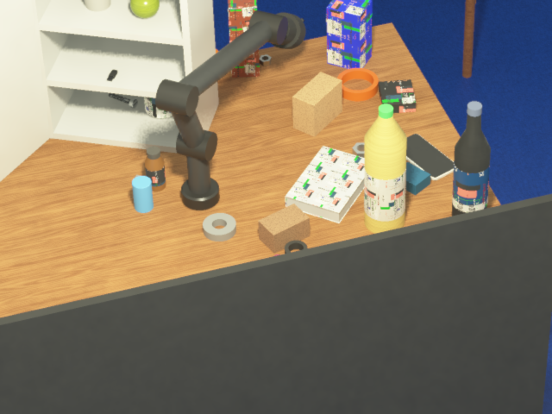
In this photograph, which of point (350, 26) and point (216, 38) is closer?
point (350, 26)

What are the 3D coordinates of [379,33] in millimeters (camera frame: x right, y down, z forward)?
(253, -424, 4606)

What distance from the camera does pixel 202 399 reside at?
12.578 ft

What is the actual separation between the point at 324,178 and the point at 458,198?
311 millimetres

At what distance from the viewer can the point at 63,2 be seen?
4.183 meters

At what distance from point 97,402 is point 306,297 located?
463 mm

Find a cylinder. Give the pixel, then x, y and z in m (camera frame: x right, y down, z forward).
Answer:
(142, 194), at (-0.289, -0.027, 4.095)

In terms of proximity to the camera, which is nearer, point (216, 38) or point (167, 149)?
point (167, 149)

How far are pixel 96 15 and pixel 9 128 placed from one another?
31.6 centimetres

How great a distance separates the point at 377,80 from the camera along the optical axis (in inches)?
174.19

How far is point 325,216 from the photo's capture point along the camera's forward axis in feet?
13.440

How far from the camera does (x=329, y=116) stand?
14.211ft

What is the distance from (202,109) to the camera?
4254 mm

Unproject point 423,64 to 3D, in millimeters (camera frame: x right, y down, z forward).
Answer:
(449, -434, 5741)

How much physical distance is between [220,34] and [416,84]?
1.548 m

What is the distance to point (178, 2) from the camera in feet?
13.682

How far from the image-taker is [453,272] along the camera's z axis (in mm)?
3811

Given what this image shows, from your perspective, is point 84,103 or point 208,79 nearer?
point 208,79
